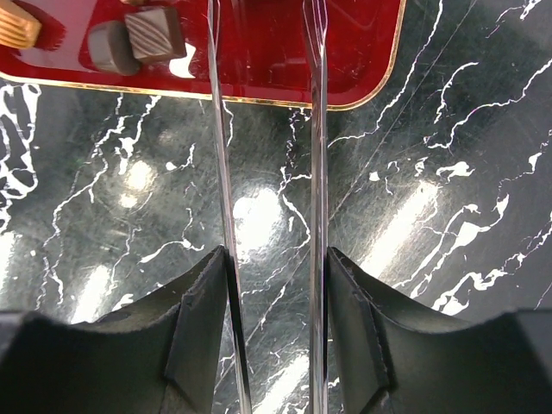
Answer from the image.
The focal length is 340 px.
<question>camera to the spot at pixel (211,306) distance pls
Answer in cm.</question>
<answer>11.2 cm</answer>
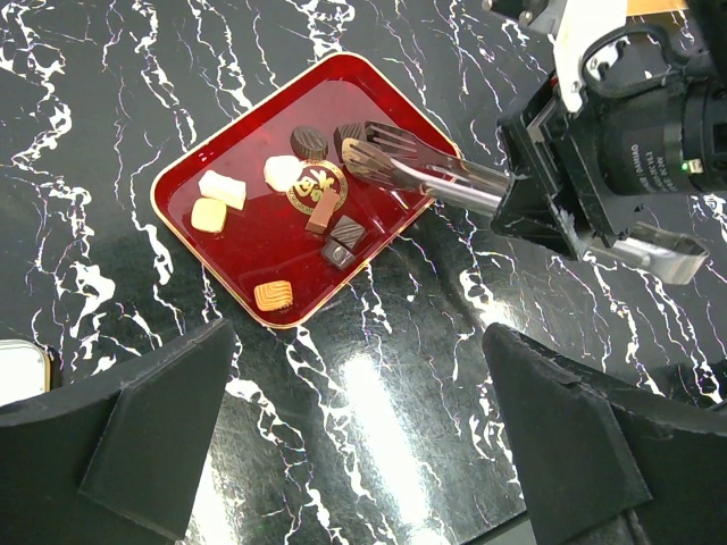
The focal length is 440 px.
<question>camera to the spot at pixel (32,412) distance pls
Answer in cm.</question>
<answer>6.7 cm</answer>
